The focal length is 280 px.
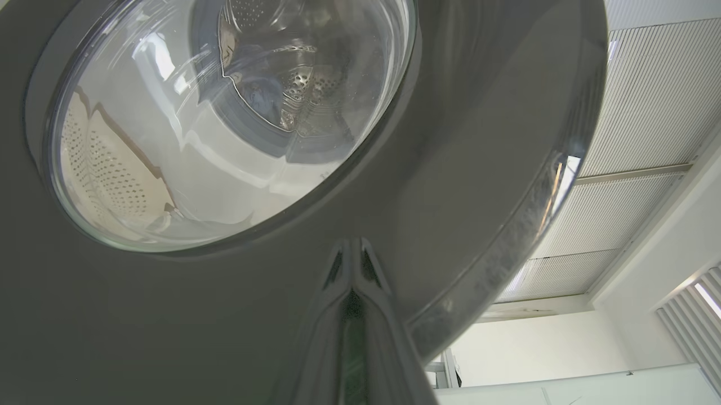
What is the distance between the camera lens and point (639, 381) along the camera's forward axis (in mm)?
1067
